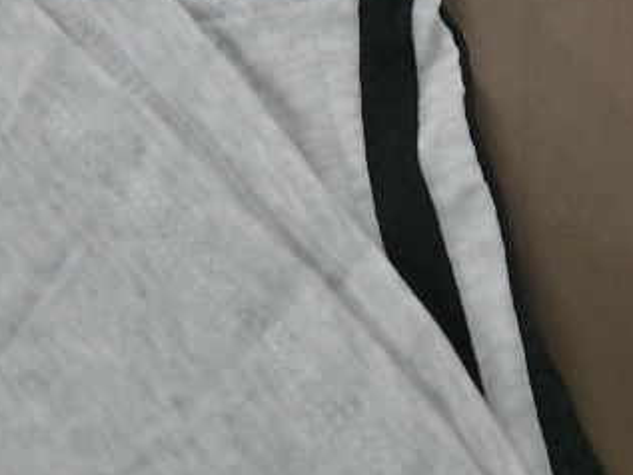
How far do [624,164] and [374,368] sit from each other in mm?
66

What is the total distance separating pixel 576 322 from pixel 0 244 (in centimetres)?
13.2

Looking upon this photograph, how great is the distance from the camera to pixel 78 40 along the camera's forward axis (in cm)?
21.9

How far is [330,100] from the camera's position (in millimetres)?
196

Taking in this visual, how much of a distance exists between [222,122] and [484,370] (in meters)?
0.078

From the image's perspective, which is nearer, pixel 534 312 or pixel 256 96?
pixel 534 312

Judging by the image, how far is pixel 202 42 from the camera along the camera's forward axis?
208 mm

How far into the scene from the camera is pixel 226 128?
0.206 m

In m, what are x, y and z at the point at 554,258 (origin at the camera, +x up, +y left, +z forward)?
(-0.004, -0.048, 0.181)

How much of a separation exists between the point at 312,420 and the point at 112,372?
4.7 centimetres

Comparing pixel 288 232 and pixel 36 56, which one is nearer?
pixel 288 232

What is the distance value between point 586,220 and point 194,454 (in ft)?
0.321

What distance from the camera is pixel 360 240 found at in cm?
19.8

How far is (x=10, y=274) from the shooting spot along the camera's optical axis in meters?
0.221

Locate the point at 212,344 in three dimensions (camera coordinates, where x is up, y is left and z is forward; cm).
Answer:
(-2.3, 2.2, 20.4)

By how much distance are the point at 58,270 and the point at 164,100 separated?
0.045 metres

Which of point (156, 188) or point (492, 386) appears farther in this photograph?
point (156, 188)

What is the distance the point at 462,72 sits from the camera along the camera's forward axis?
7.41 inches

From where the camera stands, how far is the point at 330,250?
0.198 metres

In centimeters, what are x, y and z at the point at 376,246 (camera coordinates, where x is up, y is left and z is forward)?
(-0.2, -1.3, 19.7)

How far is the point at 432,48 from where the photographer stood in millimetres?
189
